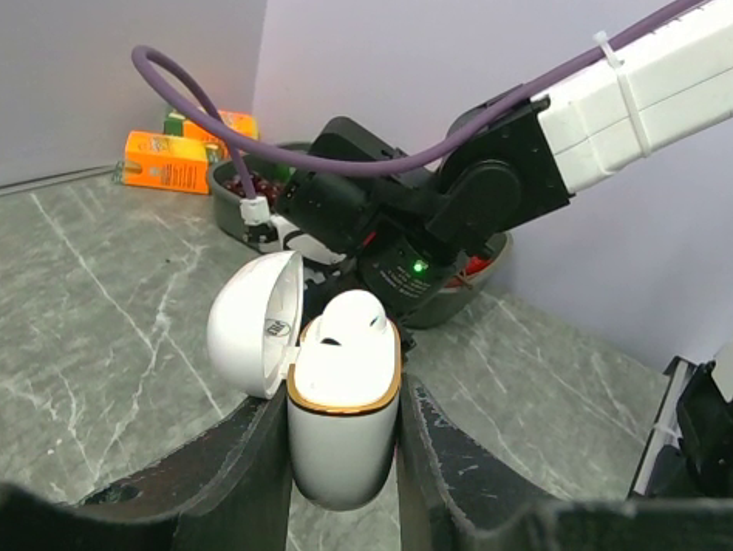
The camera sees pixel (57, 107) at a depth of 0.742 metres.
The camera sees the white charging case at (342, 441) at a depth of 0.113 metres.
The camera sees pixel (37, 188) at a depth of 0.726 metres.
